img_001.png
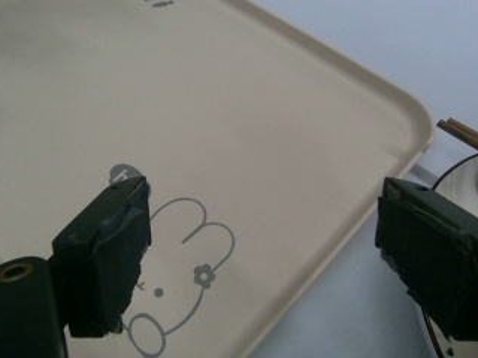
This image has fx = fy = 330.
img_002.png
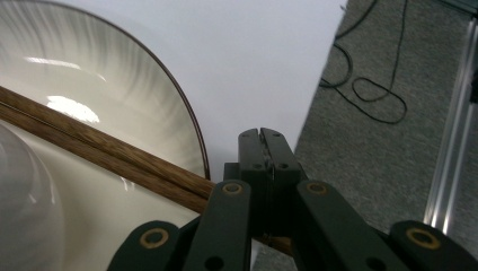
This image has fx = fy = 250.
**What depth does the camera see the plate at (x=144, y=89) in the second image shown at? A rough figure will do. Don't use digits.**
Five inches.

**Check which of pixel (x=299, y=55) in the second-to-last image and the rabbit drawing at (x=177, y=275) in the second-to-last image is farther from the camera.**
Pixel (x=299, y=55) in the second-to-last image.

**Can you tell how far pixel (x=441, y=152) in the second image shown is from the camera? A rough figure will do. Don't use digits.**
Thirty-three inches.

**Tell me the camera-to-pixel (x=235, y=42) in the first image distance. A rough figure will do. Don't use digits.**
Eleven inches.

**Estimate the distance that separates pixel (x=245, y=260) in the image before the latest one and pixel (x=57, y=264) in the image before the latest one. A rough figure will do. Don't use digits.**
Five inches.

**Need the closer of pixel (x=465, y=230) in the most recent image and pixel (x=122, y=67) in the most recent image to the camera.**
Pixel (x=122, y=67) in the most recent image.

